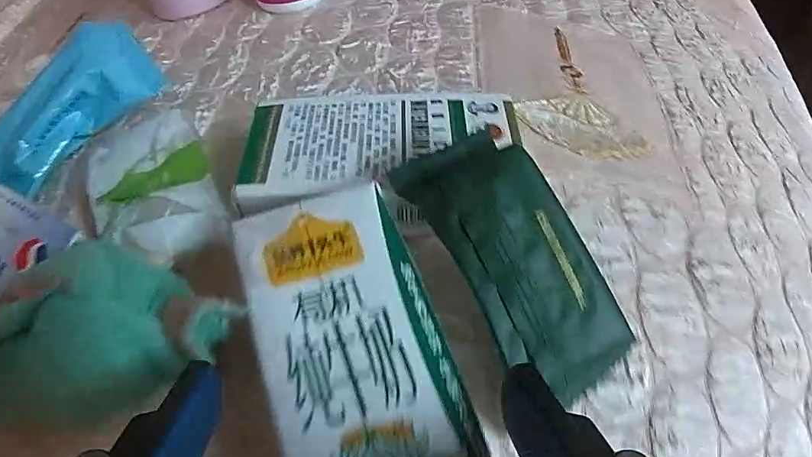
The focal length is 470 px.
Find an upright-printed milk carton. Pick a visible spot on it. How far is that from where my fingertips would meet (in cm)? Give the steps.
Where the fingertips would meet: pixel (360, 369), depth ≈ 12.9 cm
Upright-printed milk carton: pixel (372, 390), depth ≈ 10.8 cm
Forward = object depth - fingertip depth = 10.8 - 12.9 = -2.1 cm
Right of the fingertips ≈ 0.3 cm
Down from the fingertips ≈ 0.0 cm
Straight-line distance = √(forward² + right² + down²) = √((-2.1)² + 0.3² + 0.0²) = 2.1 cm
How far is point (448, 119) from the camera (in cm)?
16.9
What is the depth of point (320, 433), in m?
0.104
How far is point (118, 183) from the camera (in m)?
0.188
